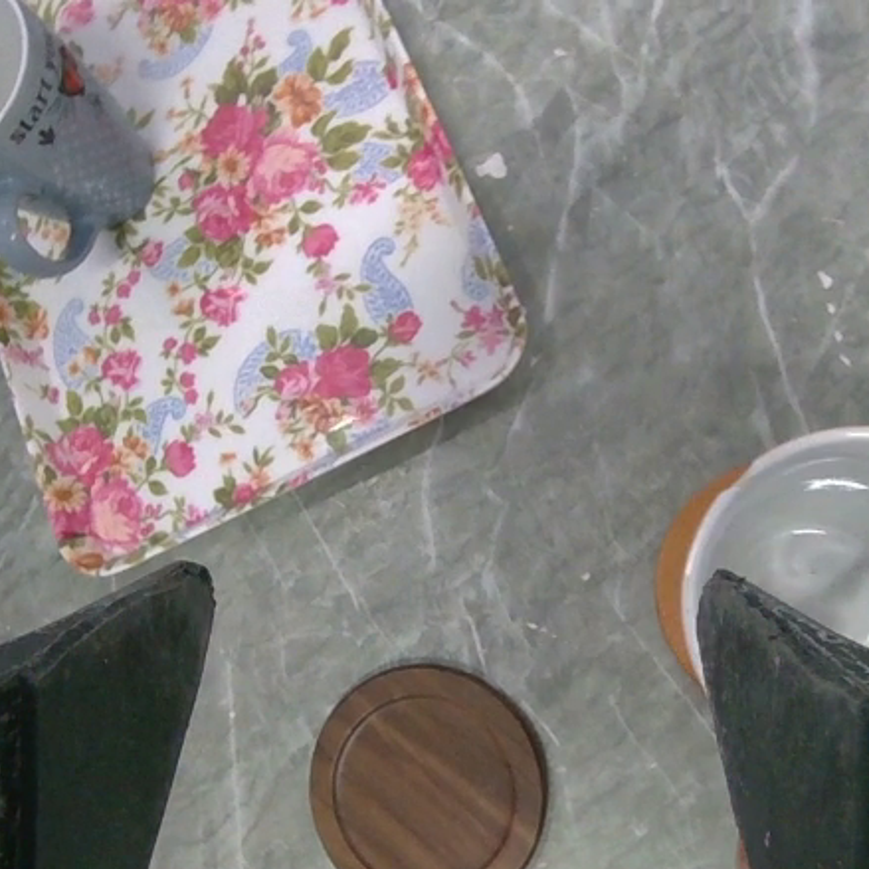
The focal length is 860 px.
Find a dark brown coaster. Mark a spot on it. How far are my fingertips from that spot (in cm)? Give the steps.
Where the fingertips would meet: at (449, 581), depth ~ 14.9 cm
Dark brown coaster: at (426, 757), depth ~ 31.4 cm
Ahead = object depth - fingertip depth = 31.4 - 14.9 = 16.5 cm
Right of the fingertips ~ -1.5 cm
Down from the fingertips ~ 8.4 cm
Total distance = sqrt(ahead**2 + right**2 + down**2) = sqrt(16.5**2 + (-1.5)**2 + 8.4**2) = 18.6 cm
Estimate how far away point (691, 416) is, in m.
0.312
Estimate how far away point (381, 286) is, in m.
0.344
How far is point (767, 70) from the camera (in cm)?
32.2
